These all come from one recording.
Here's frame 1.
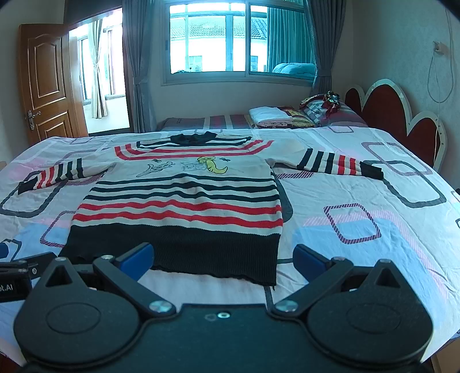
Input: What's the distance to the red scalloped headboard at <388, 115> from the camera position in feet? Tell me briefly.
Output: Approximately 4.6 ft.
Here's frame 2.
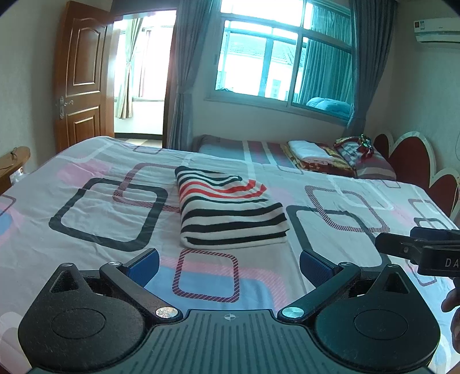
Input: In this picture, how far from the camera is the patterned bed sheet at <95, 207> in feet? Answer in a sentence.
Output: It's 1.6 ft away.
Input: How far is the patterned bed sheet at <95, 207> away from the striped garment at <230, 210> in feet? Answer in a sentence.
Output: That's roughly 1.1 ft.
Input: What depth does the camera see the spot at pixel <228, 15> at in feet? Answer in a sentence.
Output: It's 5.3 ft away.
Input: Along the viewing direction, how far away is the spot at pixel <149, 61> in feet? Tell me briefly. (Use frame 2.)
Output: 9.9 ft, roughly.
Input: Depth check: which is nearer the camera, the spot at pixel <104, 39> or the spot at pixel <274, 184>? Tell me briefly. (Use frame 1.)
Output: Going with the spot at pixel <274, 184>.
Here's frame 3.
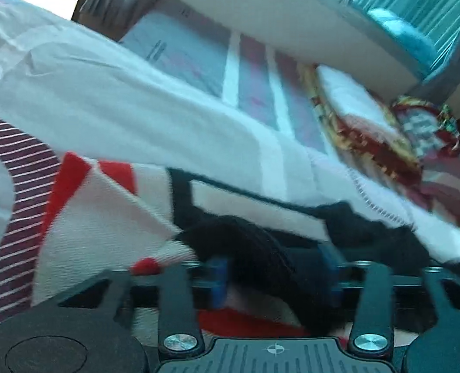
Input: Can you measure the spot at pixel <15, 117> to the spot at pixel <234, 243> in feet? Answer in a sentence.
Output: My estimate is 0.4 ft.
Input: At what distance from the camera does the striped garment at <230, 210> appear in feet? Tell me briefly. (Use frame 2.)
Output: Roughly 1.6 ft.
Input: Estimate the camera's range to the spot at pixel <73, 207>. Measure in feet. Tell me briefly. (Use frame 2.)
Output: Close to 1.5 ft.
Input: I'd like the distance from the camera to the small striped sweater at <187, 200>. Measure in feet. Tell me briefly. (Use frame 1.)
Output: 1.5 ft from the camera.
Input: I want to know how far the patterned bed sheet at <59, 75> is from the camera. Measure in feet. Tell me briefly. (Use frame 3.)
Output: 0.6 ft from the camera.
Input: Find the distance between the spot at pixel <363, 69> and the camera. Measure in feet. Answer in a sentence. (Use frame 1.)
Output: The depth is 5.4 ft.
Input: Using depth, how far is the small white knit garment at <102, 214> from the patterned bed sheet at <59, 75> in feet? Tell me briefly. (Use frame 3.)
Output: Somewhere around 0.4 ft.
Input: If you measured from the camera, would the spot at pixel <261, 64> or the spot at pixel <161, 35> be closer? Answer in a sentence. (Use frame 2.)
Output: The spot at pixel <261, 64> is in front.
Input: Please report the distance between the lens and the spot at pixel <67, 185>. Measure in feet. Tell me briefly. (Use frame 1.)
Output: 1.7 ft.
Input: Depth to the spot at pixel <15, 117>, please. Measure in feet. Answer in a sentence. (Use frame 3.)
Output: I'd say 0.5 ft.
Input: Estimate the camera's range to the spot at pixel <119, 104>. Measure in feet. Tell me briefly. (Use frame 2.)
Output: 10.8 ft.
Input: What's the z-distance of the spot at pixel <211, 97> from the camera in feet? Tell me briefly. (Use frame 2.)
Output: Roughly 6.7 ft from the viewpoint.
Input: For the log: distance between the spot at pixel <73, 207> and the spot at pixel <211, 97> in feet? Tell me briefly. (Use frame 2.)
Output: About 6.3 ft, straight-line.
